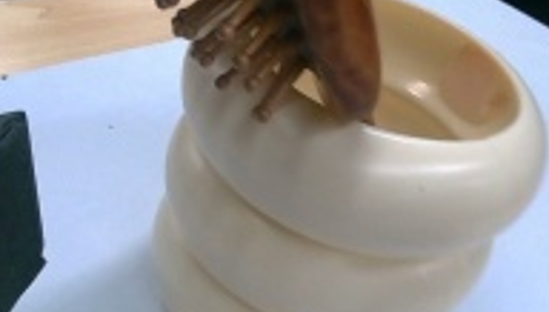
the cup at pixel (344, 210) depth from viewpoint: 5.6 inches
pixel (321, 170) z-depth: 5.5 inches
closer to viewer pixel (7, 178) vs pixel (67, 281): Pixel (7, 178)
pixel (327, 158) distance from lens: 5.5 inches
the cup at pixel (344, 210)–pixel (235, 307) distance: 2.2 inches
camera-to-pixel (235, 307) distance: 7.1 inches
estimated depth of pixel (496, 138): 5.9 inches
